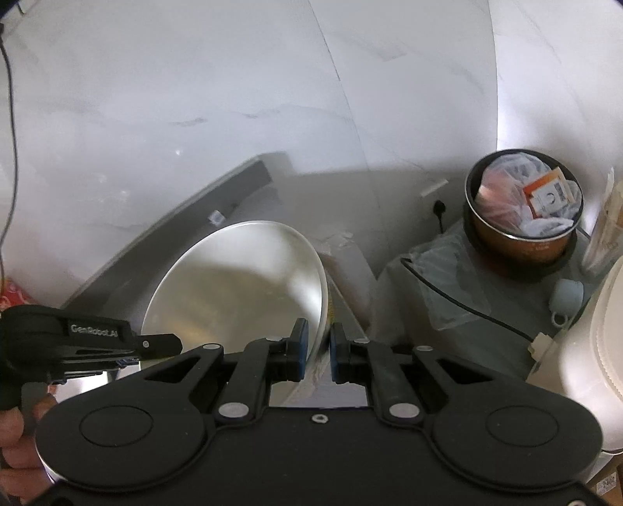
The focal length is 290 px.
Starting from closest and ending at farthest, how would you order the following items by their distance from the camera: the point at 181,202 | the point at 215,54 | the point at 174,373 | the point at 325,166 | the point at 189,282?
the point at 174,373
the point at 189,282
the point at 215,54
the point at 181,202
the point at 325,166

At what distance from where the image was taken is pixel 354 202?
0.563m

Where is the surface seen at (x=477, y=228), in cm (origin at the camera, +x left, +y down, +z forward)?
(-28.1, -5.1, 45.6)

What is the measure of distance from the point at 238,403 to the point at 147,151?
0.403m

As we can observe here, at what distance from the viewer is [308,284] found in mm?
188

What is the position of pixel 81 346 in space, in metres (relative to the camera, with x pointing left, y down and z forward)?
(0.127, 0.047, 0.111)

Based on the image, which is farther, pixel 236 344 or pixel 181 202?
pixel 181 202

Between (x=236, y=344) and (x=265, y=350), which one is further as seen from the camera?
(x=236, y=344)

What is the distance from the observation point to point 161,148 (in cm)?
34.6

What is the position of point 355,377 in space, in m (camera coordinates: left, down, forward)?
(-0.013, 0.042, 0.094)

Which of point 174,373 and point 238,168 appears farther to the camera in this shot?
point 238,168

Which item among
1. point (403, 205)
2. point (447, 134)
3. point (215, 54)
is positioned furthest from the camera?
point (403, 205)

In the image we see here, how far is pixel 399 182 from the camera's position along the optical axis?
1.882 feet

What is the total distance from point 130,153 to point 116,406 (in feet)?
1.312

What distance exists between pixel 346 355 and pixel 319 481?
60 millimetres

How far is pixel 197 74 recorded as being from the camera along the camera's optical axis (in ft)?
0.990

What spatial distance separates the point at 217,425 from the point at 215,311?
0.548ft

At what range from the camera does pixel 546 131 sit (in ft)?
1.416

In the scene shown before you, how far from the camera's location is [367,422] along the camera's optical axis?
0.174ft

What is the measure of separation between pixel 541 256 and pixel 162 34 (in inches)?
25.35

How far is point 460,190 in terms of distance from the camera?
66.0 centimetres

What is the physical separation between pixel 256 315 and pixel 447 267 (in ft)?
1.409

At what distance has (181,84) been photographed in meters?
0.300
